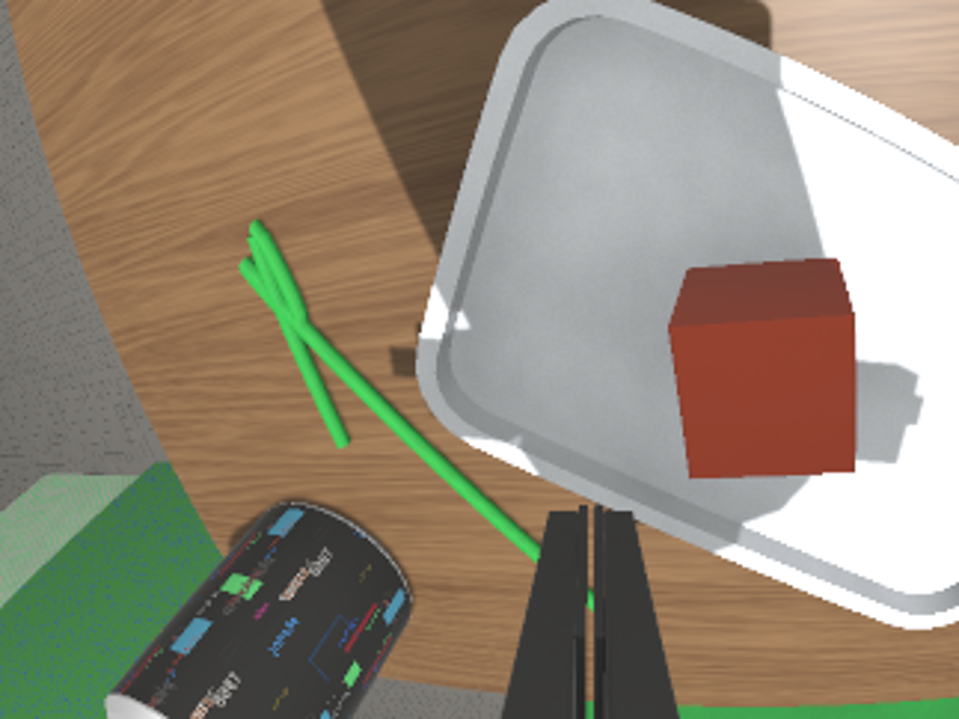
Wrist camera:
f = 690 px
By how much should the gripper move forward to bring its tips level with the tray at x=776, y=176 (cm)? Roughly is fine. About 7 cm.
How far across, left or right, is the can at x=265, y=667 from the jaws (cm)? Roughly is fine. Left by 10 cm.
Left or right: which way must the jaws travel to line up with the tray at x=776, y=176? Right.
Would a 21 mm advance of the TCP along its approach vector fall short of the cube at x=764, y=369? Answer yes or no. Yes.
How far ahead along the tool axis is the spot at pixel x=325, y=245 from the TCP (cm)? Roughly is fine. About 11 cm.
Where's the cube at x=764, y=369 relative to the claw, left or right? Right.
